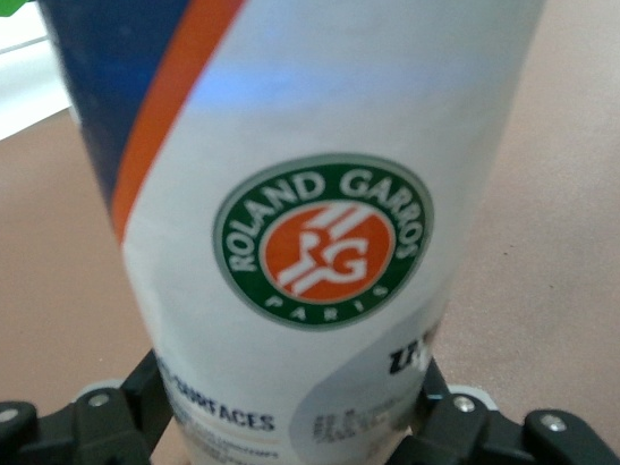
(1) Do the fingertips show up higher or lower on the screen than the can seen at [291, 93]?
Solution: Lower
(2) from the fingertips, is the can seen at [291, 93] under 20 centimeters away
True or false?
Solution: True
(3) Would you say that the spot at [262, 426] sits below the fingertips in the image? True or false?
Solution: True
